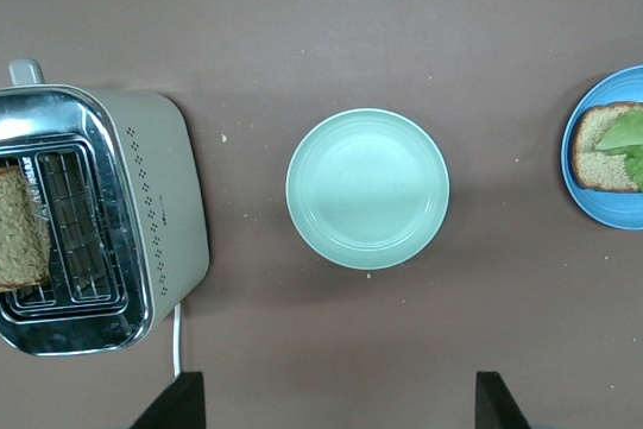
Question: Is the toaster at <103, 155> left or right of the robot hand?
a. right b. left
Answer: b.

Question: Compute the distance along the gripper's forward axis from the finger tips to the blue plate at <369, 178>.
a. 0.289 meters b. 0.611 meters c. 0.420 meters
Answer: c.

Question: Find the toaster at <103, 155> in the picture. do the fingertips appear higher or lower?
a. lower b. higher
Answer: a.

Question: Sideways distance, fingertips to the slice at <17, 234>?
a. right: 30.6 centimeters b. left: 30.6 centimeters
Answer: b.

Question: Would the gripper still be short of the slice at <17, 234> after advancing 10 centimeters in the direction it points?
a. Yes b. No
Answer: a.

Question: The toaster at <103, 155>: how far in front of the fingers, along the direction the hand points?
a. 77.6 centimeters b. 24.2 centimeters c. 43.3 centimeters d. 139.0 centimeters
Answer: b.

